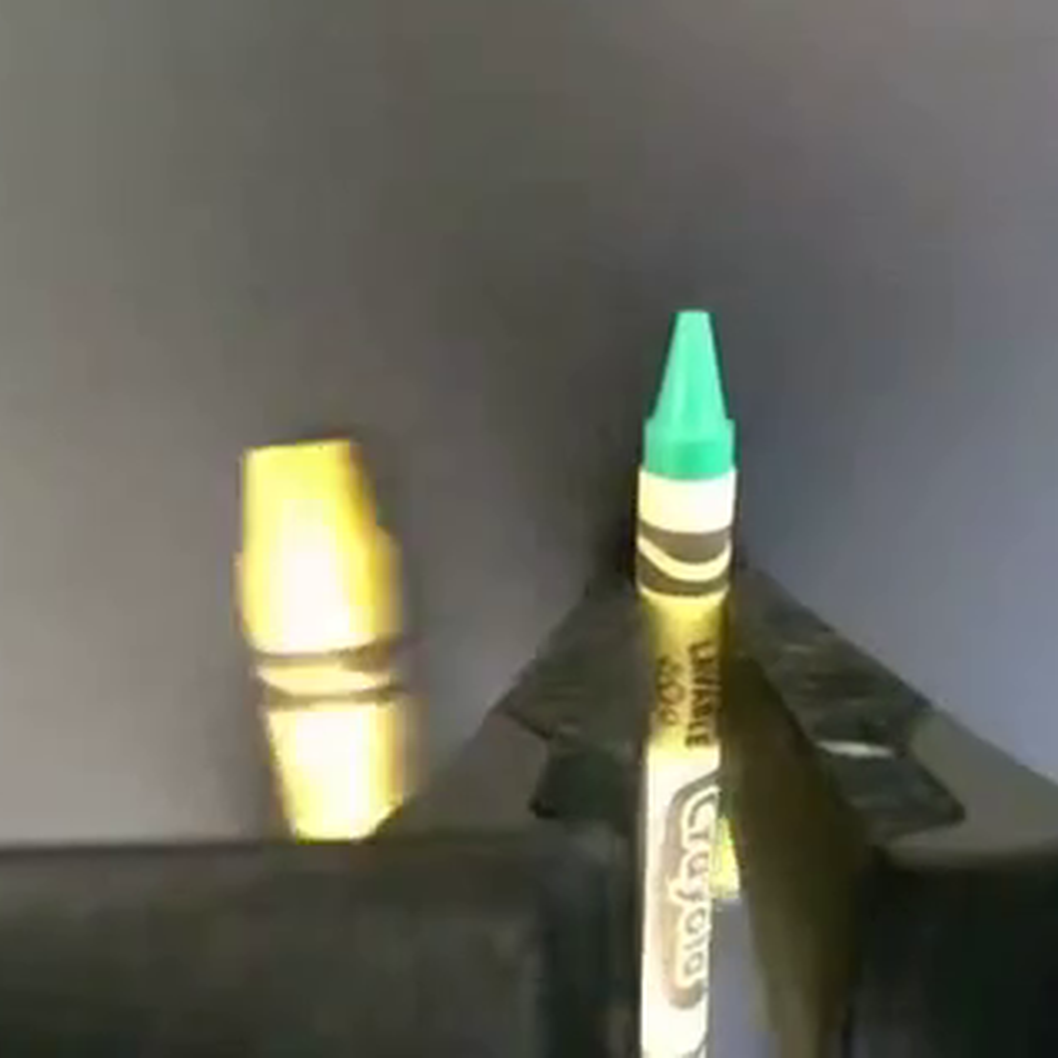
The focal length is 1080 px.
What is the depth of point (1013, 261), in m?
0.101
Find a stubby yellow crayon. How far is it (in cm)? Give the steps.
Pixel: (317, 553)
Endpoints: (252, 647), (398, 633)
Apparent size = sqrt((398 - 252)**2 + (647 - 633)**2) = 147 px
Real size ~ 1.4 cm
Depth = focal length * real size / apparent size = 1080 * 1.4 / 147 = 10.3 cm
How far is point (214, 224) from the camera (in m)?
0.093
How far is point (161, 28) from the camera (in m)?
0.086
